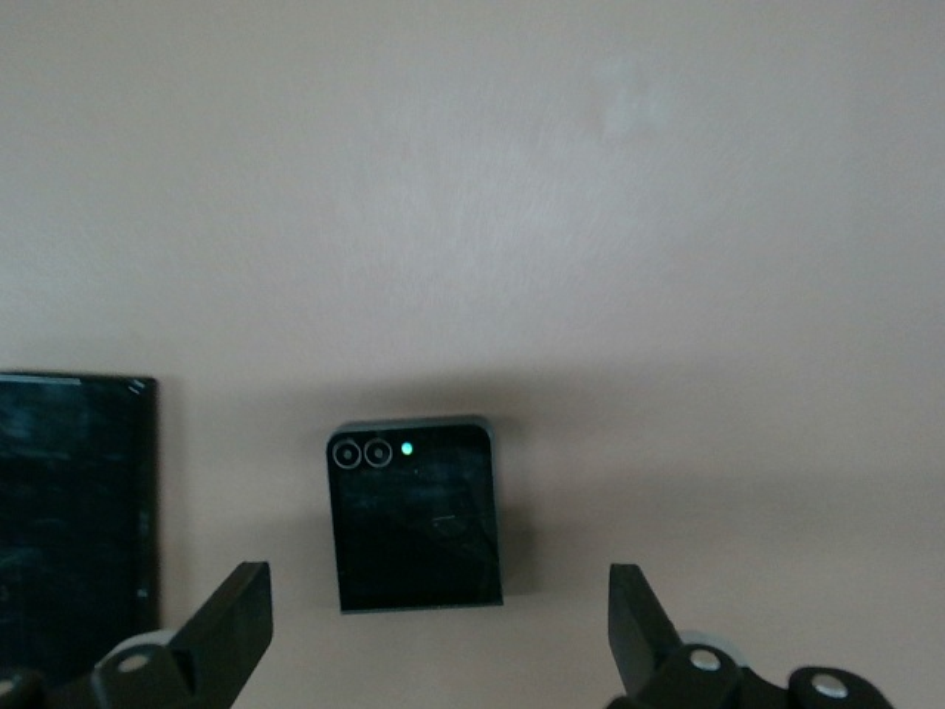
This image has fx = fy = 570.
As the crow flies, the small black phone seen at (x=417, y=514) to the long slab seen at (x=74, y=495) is 6 inches.
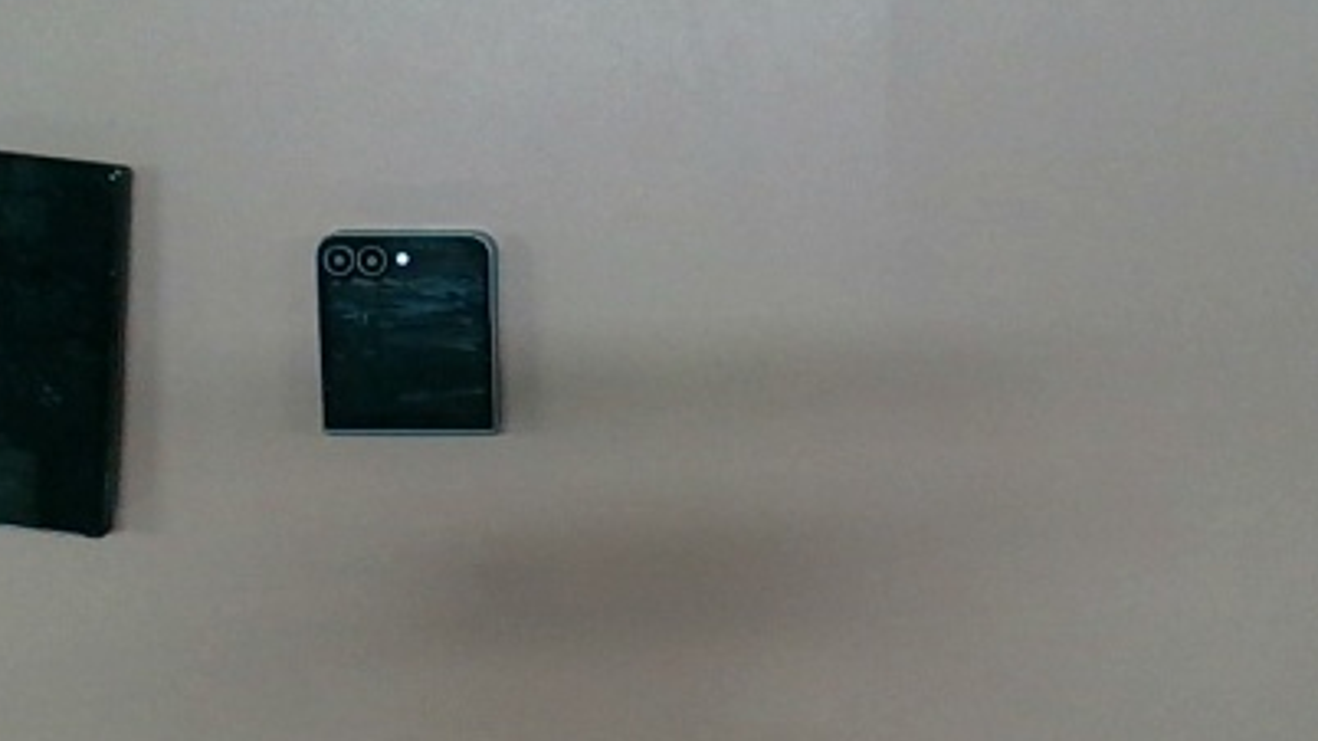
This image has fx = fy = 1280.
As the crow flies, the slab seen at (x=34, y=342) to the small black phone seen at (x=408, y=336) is 6 inches.
